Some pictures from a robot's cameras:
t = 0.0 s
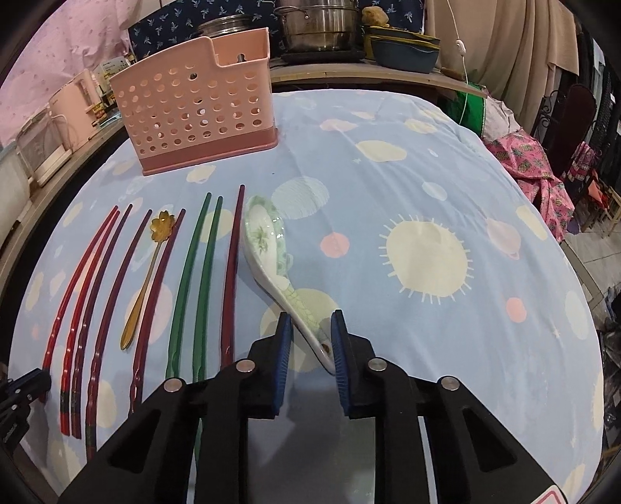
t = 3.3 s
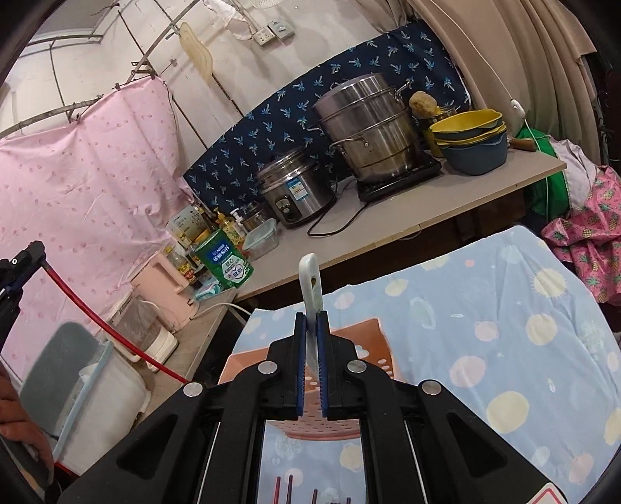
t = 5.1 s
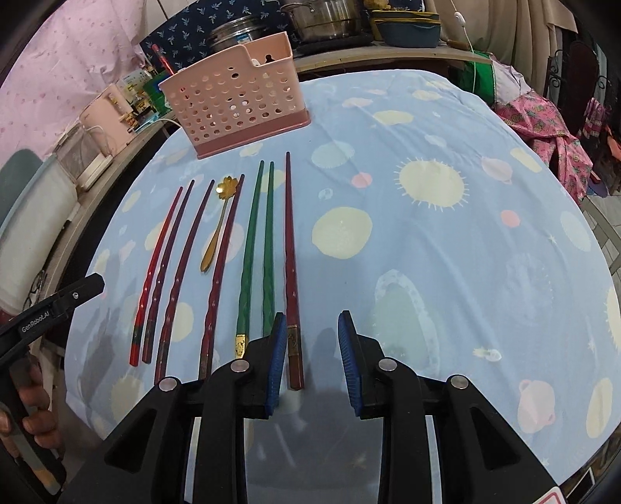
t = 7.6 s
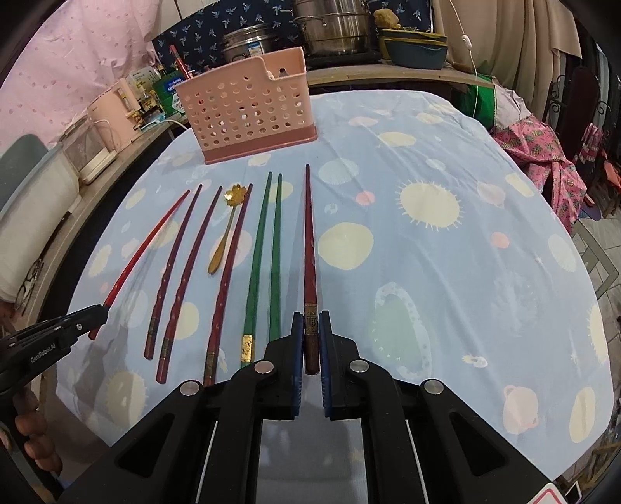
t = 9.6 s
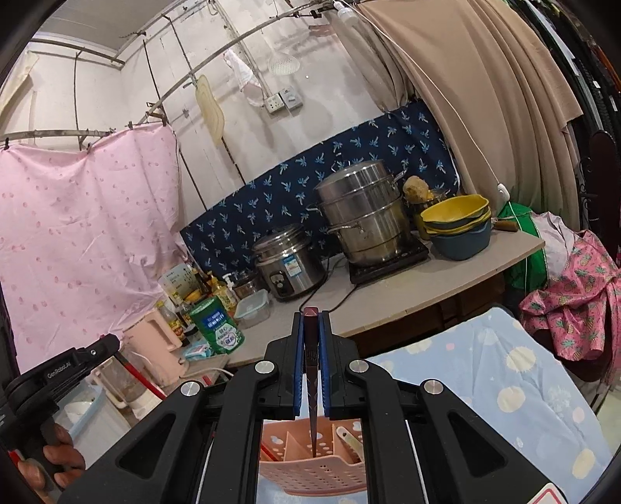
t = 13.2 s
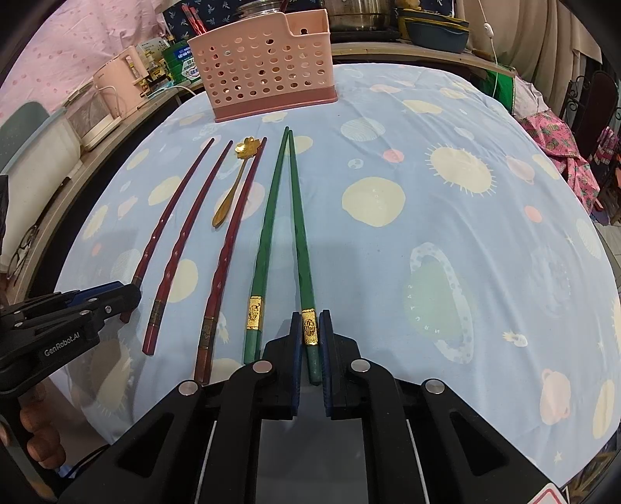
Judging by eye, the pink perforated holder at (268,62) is 22 cm from the camera.
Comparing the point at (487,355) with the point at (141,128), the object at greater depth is the point at (141,128).
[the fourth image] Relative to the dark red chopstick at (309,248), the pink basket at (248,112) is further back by 8 cm.
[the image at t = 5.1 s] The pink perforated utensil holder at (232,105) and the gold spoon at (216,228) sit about 18 cm from each other.
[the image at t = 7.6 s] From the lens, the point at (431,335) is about 14 cm away.
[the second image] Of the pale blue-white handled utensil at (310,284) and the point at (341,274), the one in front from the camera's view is the pale blue-white handled utensil at (310,284).
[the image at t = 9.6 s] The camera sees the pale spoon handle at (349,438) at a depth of 24 cm.
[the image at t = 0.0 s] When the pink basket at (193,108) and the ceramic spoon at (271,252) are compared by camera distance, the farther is the pink basket.
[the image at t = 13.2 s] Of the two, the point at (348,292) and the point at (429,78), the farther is the point at (429,78).
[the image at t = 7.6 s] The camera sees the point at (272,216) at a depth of 23 cm.
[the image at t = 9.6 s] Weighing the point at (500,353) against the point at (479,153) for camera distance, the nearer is the point at (500,353).
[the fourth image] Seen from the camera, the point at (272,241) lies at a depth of 21 cm.
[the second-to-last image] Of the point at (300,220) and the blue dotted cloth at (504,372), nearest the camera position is the blue dotted cloth at (504,372).
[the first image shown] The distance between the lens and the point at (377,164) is 21 cm.
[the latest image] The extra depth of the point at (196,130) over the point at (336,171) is 11 cm.
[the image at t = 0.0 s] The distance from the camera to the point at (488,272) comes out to 13 cm.
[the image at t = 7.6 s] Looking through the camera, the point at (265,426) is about 12 cm away.
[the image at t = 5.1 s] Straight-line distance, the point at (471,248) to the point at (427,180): 8 cm.
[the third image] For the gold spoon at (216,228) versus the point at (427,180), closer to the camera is the point at (427,180).
